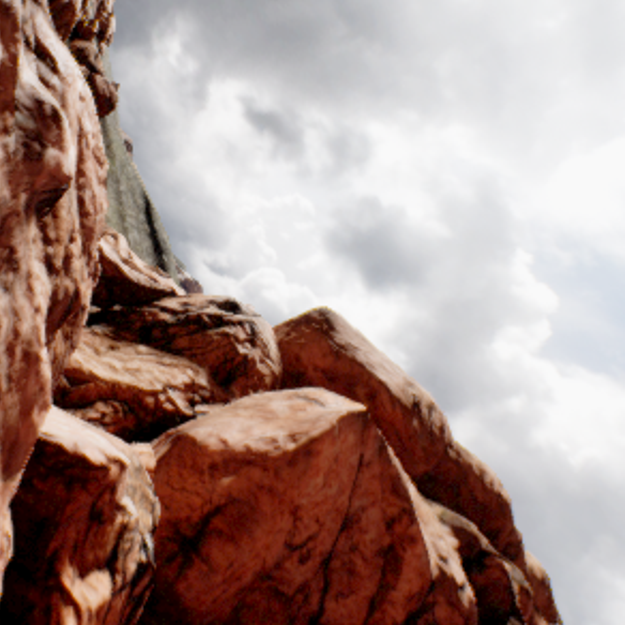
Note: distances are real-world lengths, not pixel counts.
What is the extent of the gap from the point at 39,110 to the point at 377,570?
32.3 metres

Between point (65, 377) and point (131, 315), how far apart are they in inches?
306

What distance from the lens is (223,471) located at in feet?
90.8

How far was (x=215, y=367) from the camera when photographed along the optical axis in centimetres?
4124

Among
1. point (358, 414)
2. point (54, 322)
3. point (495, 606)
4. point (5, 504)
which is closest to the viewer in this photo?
point (5, 504)

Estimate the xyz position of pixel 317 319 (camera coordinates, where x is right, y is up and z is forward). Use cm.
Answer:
(9, -23, 4758)

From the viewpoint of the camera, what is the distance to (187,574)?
25182 millimetres

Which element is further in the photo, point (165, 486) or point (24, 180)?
point (165, 486)

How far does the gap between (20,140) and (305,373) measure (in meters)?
40.5

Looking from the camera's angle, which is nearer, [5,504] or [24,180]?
[24,180]

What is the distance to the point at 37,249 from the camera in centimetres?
631

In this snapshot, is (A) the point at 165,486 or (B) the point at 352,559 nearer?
(A) the point at 165,486

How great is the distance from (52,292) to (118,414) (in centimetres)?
3014

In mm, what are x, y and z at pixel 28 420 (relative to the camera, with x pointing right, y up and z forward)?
(-2737, -1010, 6486)

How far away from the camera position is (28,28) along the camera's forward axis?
533 centimetres

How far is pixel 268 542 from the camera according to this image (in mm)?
28518

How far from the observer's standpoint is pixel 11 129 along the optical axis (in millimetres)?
4826

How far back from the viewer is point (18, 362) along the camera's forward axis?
5.95m

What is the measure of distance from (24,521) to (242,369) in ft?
88.3

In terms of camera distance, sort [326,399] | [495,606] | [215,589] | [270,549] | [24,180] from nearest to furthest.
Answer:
[24,180], [215,589], [270,549], [326,399], [495,606]

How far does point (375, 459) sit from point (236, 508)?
880 centimetres

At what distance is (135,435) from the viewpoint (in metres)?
35.9

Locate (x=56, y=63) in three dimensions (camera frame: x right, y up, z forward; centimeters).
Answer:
(-268, 260, 659)
